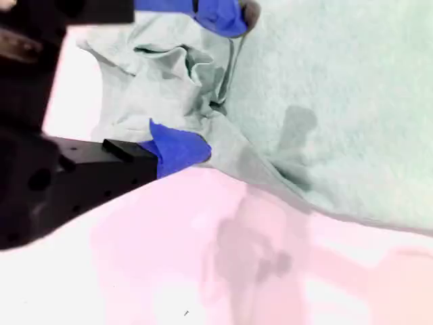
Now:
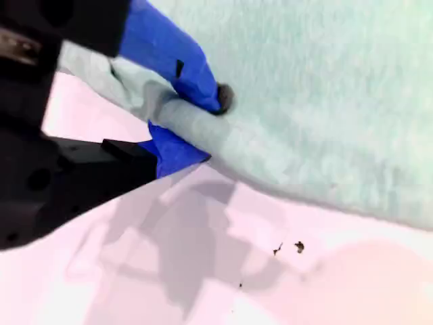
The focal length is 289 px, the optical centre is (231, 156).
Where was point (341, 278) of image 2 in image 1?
out of view
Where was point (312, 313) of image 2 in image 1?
out of view
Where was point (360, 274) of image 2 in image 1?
out of view
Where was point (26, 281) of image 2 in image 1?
out of view
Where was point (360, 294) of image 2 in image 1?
out of view
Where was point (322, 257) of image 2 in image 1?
out of view
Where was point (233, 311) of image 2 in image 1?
out of view
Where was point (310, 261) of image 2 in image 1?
out of view
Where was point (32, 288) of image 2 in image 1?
out of view
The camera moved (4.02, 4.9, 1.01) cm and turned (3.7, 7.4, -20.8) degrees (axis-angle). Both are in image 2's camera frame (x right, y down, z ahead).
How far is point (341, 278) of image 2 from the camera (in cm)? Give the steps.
Same point in image 1: out of view, so can't triangulate
Depth ≈ 9.9 cm
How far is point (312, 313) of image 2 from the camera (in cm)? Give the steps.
Same point in image 1: out of view, so can't triangulate
Depth ≈ 9.9 cm
